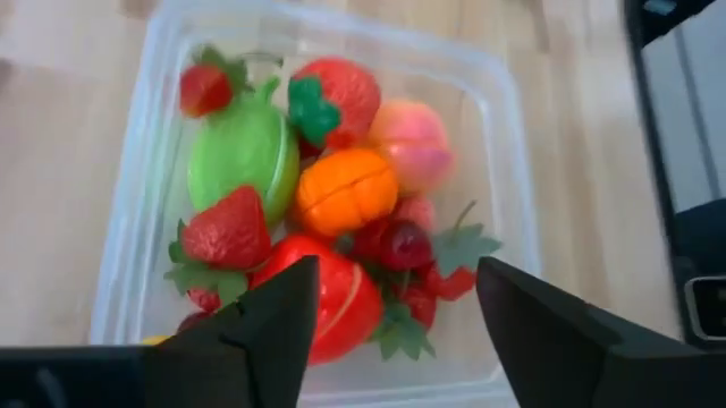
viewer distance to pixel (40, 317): 0.160 m
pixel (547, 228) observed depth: 0.264 m
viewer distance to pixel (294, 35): 0.169 m
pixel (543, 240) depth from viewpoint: 0.260 m
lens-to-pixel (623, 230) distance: 0.287 m
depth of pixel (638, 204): 0.300 m
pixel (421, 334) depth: 0.184 m
